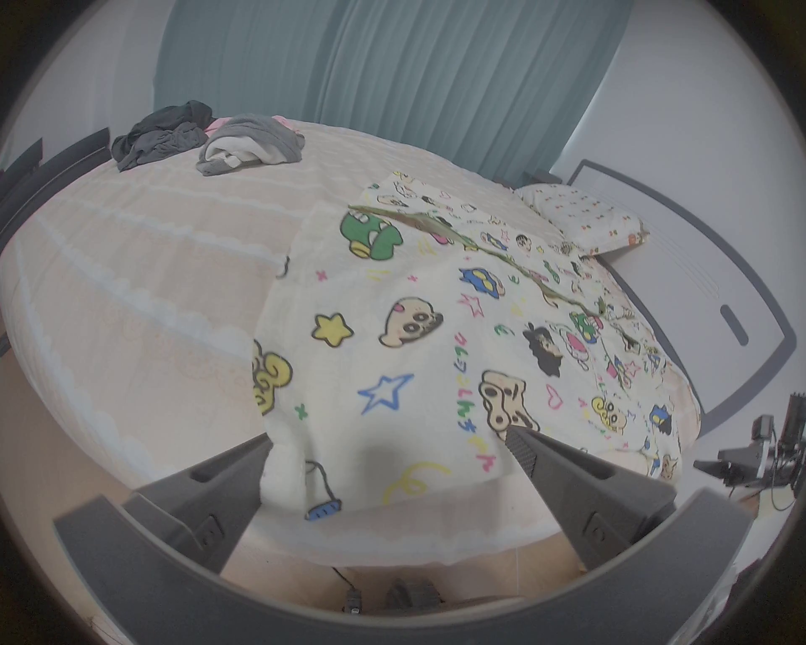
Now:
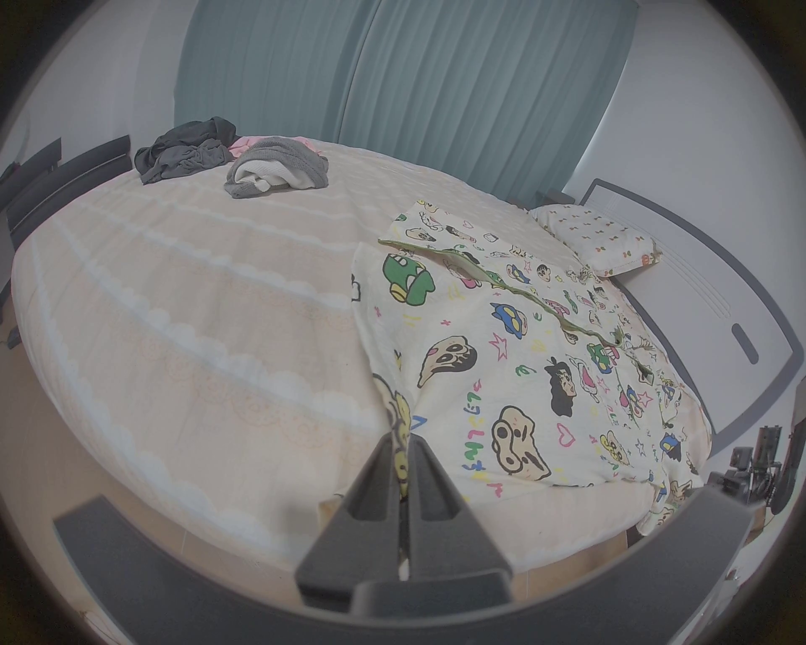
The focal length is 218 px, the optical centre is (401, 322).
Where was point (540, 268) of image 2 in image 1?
[520, 238]
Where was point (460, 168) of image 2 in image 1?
[445, 148]
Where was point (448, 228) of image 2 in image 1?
[424, 198]
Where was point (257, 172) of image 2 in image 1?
[227, 149]
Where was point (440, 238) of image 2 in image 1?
[413, 205]
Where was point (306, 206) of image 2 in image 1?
[275, 179]
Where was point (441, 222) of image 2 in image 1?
[417, 191]
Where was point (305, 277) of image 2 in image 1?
[262, 240]
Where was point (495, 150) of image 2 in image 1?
[481, 130]
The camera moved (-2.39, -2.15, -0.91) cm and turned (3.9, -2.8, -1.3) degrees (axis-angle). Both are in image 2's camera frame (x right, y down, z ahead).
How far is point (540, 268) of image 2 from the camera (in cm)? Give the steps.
Same point in image 1: (520, 238)
Lens distortion: too large to triangulate
Depth by eye ≈ 35.4 cm
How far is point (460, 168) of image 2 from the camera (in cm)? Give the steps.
Same point in image 1: (445, 148)
Lens distortion: too large to triangulate
Depth by eye ≈ 131.5 cm
